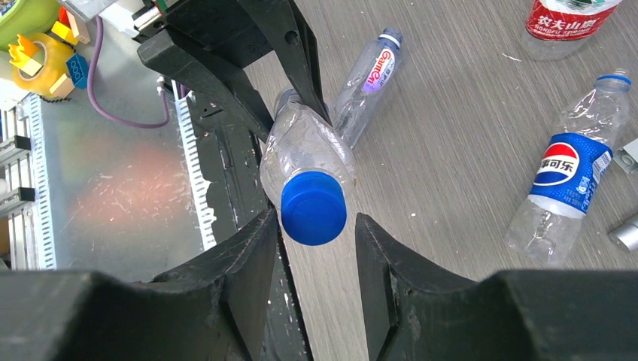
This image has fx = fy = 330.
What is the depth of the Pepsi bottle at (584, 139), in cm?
35.9
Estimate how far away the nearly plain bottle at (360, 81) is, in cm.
44.0
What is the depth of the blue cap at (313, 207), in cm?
14.9
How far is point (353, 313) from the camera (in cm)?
44.1
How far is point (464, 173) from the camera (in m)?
0.420
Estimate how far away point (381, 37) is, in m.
0.436
